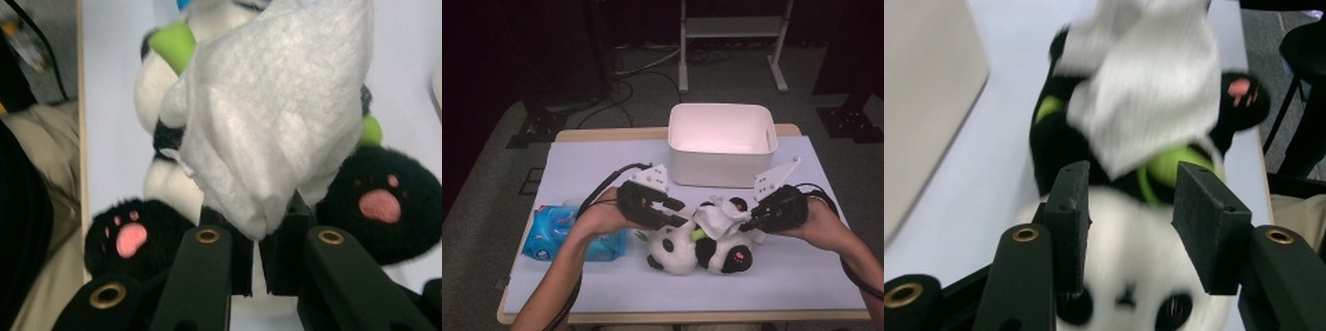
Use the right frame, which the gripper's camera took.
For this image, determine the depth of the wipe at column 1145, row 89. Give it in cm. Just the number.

13.2

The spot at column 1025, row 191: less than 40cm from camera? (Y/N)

Y.

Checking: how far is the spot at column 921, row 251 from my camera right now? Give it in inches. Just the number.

9.7

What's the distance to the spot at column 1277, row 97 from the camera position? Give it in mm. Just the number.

1231

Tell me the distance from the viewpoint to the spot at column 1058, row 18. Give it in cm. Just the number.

41.0

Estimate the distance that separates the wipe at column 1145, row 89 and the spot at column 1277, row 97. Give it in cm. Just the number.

132.4

